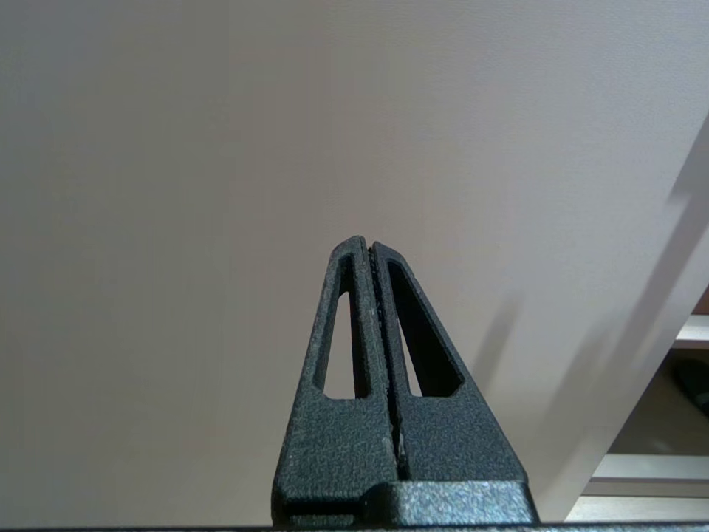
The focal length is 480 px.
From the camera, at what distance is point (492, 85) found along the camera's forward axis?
1.322ft

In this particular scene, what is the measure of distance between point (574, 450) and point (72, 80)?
2.436 ft

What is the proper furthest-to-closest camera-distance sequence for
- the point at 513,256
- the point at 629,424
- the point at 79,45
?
the point at 629,424
the point at 513,256
the point at 79,45

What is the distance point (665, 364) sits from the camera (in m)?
1.130

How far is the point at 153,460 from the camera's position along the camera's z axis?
62.1 cm

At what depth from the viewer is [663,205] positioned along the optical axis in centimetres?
48.2

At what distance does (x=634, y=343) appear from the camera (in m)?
0.584

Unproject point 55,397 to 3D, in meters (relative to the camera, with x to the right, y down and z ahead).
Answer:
(-0.356, 0.156, 0.545)

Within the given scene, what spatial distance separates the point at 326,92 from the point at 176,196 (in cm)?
16.3

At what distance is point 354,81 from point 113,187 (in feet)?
0.758

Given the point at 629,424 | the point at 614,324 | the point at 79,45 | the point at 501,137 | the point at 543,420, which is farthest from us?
the point at 629,424

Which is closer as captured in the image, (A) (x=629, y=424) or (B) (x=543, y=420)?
(B) (x=543, y=420)

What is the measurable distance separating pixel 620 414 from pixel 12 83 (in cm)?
76.9

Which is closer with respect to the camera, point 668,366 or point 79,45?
point 79,45

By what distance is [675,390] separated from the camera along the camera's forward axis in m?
1.076

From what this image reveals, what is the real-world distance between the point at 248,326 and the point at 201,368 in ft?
0.278

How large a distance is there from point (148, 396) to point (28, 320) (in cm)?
15.8

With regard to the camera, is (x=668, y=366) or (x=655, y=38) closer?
(x=655, y=38)

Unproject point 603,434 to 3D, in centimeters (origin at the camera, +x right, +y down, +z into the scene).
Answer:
(34.0, 23.2, 67.4)

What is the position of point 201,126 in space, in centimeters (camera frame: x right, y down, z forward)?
(-12.9, -11.7, 39.7)

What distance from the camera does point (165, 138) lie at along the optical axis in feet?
1.308

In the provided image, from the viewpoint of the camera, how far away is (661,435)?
98.4 cm

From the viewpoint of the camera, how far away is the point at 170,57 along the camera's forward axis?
1.199ft
